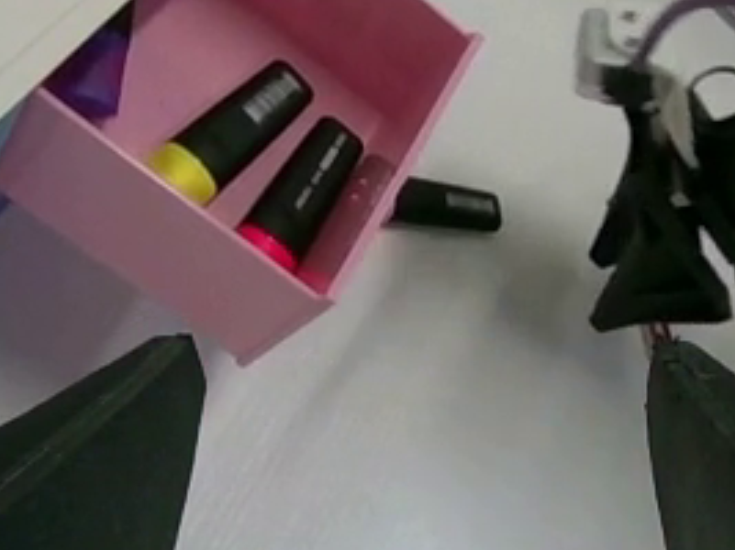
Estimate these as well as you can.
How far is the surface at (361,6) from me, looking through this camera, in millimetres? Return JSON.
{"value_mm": 450}
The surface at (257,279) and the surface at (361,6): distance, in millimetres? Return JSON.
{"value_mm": 144}
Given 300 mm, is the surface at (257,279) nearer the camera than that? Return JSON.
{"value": false}
